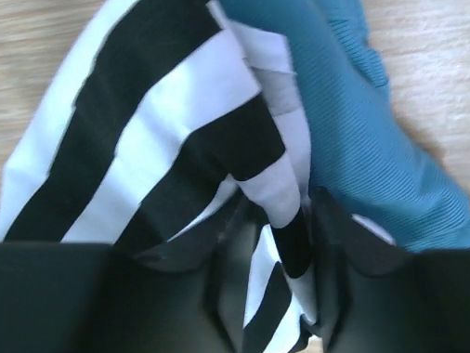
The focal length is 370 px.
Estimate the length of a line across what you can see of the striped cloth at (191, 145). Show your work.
Real size ~ 10.3 cm
Opposite edges: (56, 75), (302, 204)
Size in pixels = sqrt((302 - 56)**2 + (204 - 75)**2) = 278 px
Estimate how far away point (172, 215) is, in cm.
13.7
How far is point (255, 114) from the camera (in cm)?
11.1
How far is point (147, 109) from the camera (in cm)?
12.0
